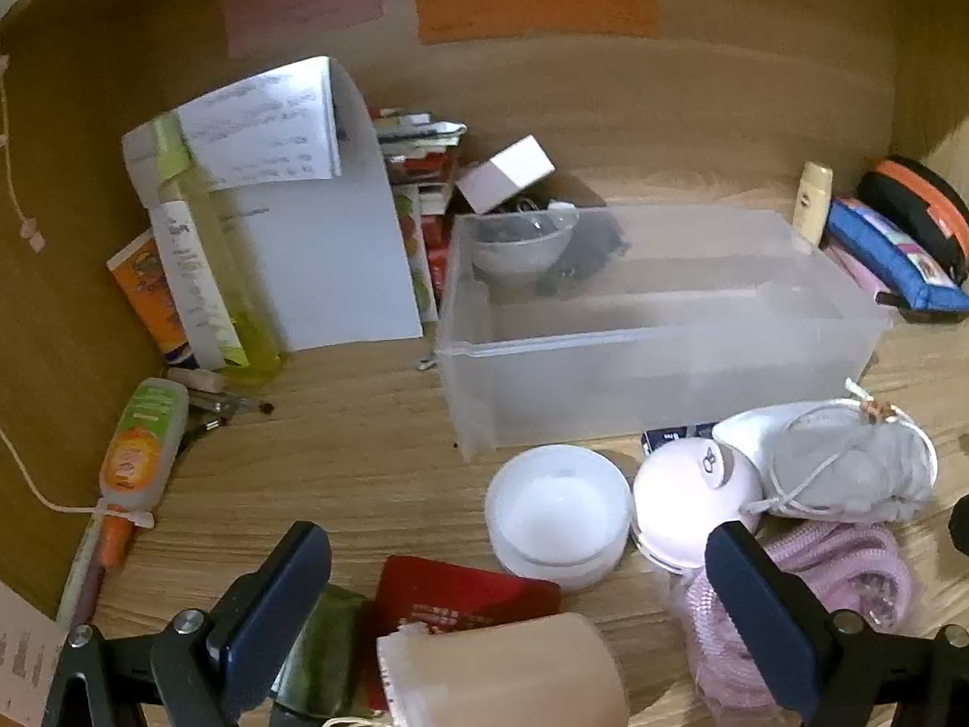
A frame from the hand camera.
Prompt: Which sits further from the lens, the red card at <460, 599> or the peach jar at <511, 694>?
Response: I think the red card.

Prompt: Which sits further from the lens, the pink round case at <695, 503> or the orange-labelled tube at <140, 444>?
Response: I think the orange-labelled tube.

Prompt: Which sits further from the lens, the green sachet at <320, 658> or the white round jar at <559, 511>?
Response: I think the white round jar.

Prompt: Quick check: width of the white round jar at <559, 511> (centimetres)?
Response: It's about 6.4 centimetres across.

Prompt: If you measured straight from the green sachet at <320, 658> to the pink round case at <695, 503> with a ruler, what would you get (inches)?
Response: Close to 6.4 inches.

